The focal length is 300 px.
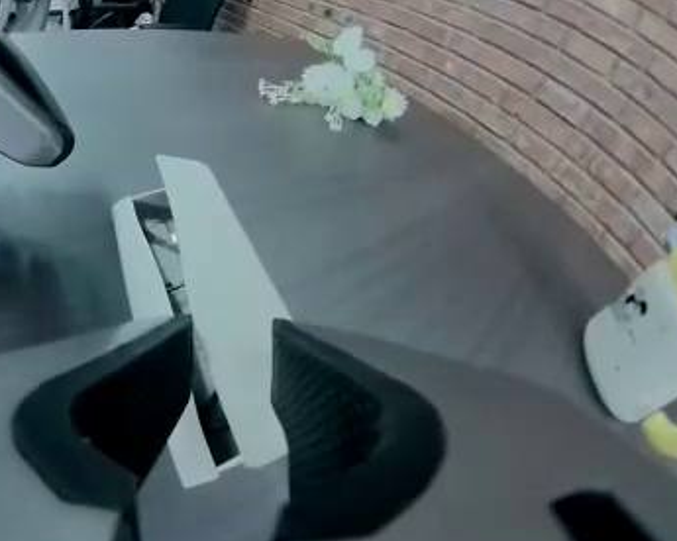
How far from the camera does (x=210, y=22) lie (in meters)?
0.85

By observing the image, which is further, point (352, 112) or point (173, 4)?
point (173, 4)

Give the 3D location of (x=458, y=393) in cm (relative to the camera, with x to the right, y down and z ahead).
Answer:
(8.3, 8.4, 21.4)

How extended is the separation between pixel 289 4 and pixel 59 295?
1.19 m

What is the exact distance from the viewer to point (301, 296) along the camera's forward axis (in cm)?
19.6

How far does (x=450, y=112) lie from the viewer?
27.58 inches

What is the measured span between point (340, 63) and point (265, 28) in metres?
0.90

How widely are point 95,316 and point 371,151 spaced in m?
0.34

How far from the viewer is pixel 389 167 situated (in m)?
0.35

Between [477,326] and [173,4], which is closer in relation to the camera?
[477,326]

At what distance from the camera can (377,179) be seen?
1.058 feet

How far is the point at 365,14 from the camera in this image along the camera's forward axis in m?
0.69

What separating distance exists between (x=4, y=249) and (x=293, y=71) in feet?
1.71

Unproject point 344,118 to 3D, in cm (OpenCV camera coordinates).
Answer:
(1.9, -21.2, 39.6)

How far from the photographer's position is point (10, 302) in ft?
0.33

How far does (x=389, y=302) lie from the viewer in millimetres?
225

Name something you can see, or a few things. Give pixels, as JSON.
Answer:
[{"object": "brick wall", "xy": [522, 14]}, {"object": "case", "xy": [212, 253]}]

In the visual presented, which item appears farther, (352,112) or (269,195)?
(352,112)
